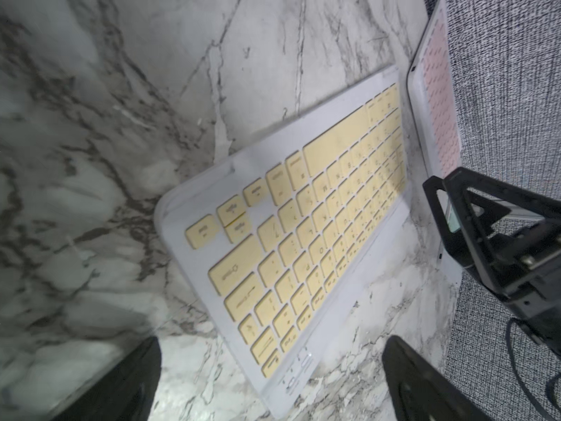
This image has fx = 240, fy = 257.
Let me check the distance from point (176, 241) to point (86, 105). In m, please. 0.051 metres.
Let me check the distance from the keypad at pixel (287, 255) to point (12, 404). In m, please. 0.117 metres.
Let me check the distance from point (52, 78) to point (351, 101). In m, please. 0.170 metres.
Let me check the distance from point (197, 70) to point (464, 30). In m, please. 0.408 metres.
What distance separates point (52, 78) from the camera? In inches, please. 2.5 inches.
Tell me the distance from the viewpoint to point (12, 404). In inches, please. 2.5 inches.
